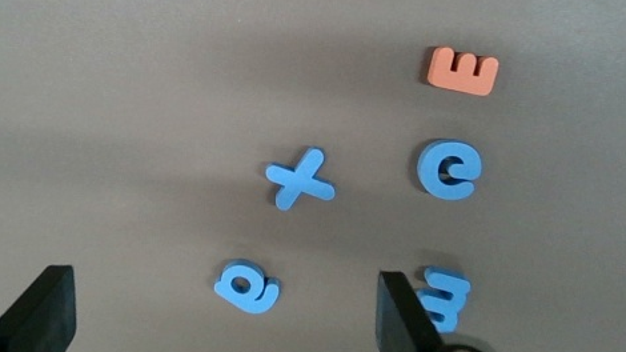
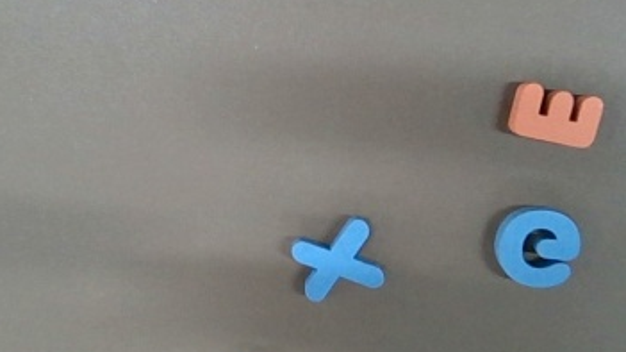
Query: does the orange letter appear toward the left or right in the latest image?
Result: right
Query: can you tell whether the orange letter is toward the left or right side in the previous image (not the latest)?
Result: right
